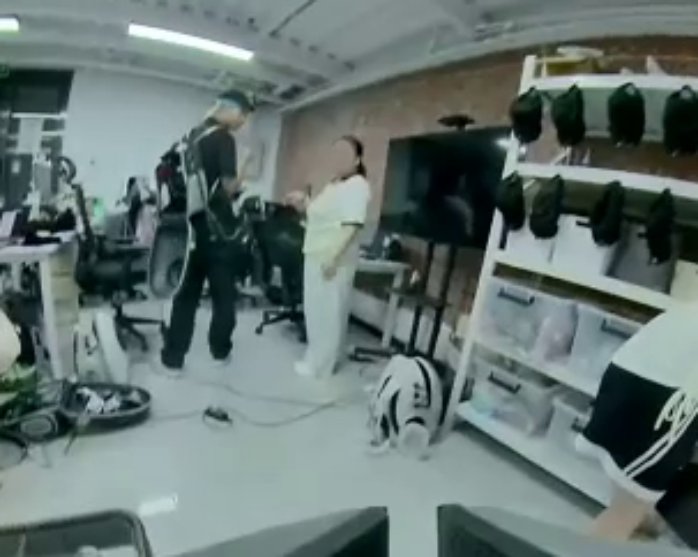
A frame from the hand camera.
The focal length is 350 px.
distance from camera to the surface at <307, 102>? roughly 421.5cm
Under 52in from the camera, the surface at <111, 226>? nope
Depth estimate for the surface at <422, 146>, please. roughly 221.4cm
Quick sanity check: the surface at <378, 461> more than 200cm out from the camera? nope
